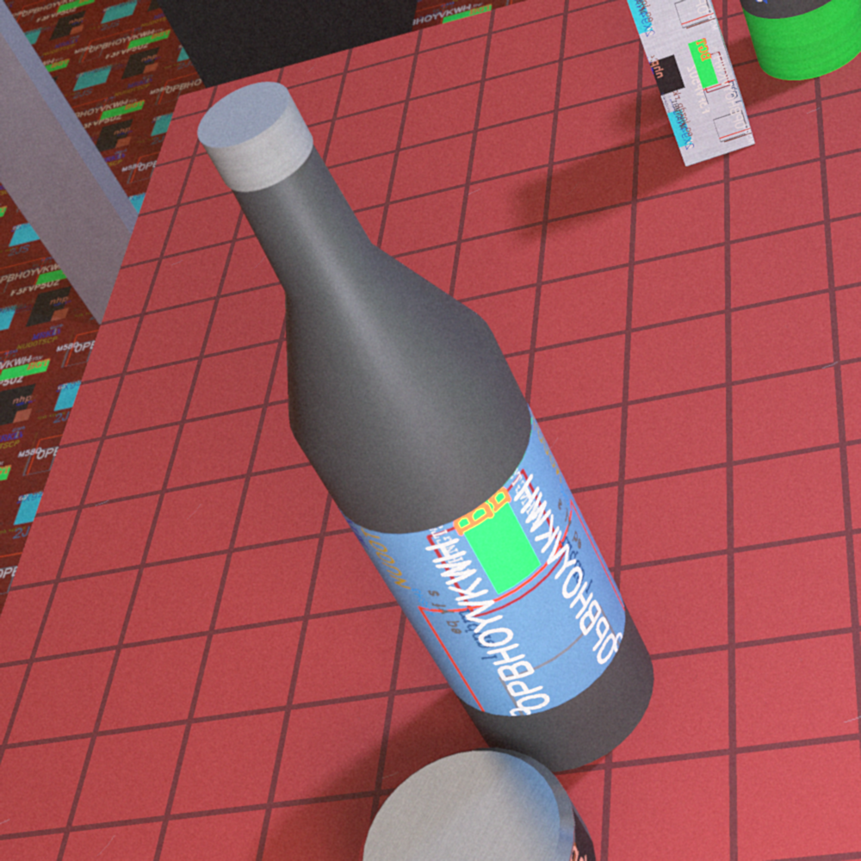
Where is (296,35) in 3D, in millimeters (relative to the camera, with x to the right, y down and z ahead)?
(-187, -552, 2457)

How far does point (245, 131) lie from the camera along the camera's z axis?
51.2 cm

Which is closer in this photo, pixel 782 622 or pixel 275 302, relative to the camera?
pixel 782 622

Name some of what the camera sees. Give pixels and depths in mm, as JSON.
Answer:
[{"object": "bottle", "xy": [435, 459], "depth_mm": 571}]

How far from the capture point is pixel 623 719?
683 millimetres

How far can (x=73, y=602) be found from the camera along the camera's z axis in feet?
2.845

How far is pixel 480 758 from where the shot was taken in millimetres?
664

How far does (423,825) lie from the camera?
0.653 metres

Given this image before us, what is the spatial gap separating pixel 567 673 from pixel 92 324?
6.719ft

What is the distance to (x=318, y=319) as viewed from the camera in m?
0.553

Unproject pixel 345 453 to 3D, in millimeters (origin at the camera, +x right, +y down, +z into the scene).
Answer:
(-28, 7, 572)

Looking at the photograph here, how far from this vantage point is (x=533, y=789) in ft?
2.118

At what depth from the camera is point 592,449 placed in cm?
80.5

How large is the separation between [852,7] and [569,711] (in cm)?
44.5

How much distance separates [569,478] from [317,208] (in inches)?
11.72

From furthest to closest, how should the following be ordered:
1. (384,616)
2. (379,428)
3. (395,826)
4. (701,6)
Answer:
1. (701,6)
2. (384,616)
3. (395,826)
4. (379,428)

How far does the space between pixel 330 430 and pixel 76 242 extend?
1983 millimetres

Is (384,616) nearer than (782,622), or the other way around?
(782,622)
